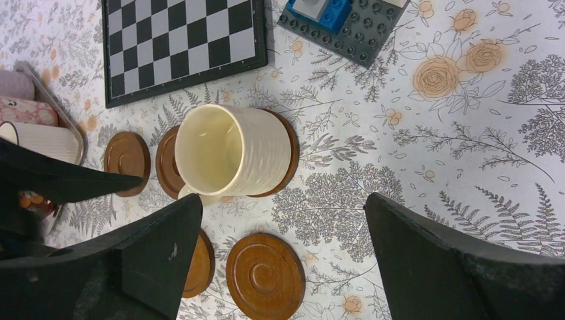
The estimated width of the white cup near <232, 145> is 8.4 centimeters.
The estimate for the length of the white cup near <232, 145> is 12.3 centimeters.
